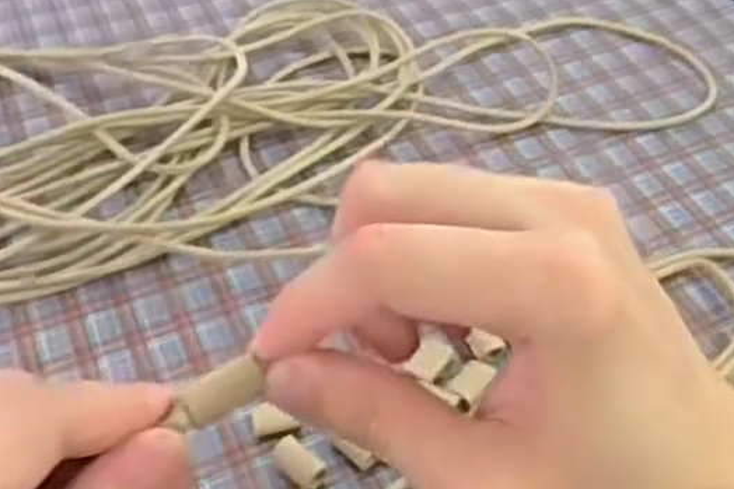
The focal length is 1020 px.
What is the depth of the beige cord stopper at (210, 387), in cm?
25.6
